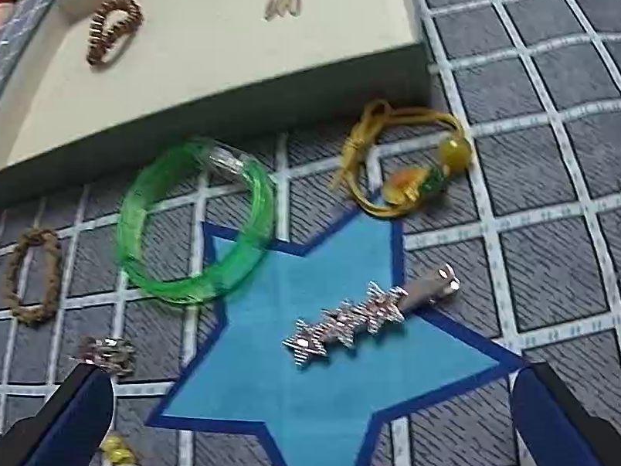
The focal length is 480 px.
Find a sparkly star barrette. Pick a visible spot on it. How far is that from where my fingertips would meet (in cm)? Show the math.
Where the fingertips would meet: at (314, 365), depth ≈ 12.9 cm
Sparkly star barrette: at (338, 324), depth ≈ 15.7 cm
Forward = object depth - fingertip depth = 15.7 - 12.9 = 2.8 cm
Right of the fingertips ≈ 0.8 cm
Down from the fingertips ≈ -0.6 cm
Total distance = sqrt(forward^2 + right^2 + down^2) = sqrt(2.8^2 + 0.8^2 + (-0.6)^2) = 3.0 cm
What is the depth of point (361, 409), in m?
0.148
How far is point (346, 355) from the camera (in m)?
0.158
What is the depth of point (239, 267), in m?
0.182
